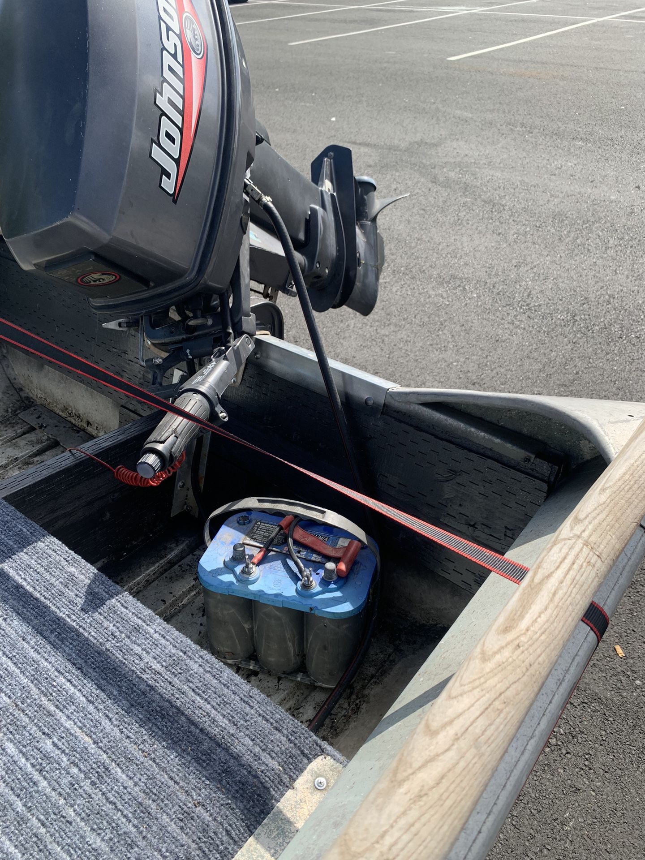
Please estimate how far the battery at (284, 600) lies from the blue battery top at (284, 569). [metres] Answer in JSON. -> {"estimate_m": 0.06}
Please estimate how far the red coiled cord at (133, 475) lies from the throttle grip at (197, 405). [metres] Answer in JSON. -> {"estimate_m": 0.22}
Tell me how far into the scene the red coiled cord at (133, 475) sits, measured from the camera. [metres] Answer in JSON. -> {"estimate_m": 1.44}
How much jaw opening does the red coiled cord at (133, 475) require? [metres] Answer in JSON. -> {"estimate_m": 0.02}
